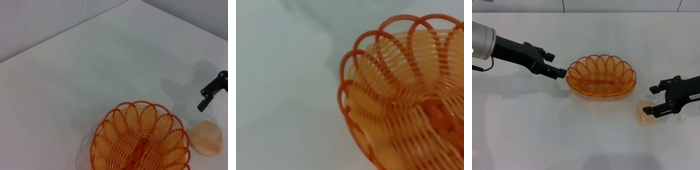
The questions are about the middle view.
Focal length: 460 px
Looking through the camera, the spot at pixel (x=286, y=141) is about 34.9 cm away.
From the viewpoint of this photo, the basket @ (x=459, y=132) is 31.9 cm away.
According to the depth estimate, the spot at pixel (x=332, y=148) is 34.0 cm from the camera.
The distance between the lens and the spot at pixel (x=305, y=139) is 34.9 cm.
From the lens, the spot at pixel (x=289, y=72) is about 40.3 cm away.
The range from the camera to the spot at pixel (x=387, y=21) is 42.2 cm.
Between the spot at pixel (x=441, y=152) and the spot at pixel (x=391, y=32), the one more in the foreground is the spot at pixel (x=441, y=152).
